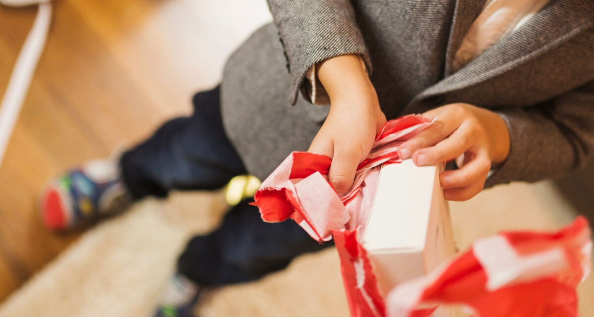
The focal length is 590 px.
Input: how wide the open gift box at pixel (x=408, y=227) is, in inches?
Output: 2.2 inches, roughly.
Input: Next: the colorful sneaker at pixel (x=84, y=195) or the torn wrapping paper at pixel (x=333, y=212), which is closer to the camera?
Output: The nearer one is the torn wrapping paper.
Input: Find the distance between the open gift box at pixel (x=408, y=227) and the camera. (Unit: inches)
Output: The camera is 15.0 inches from the open gift box at pixel (x=408, y=227).
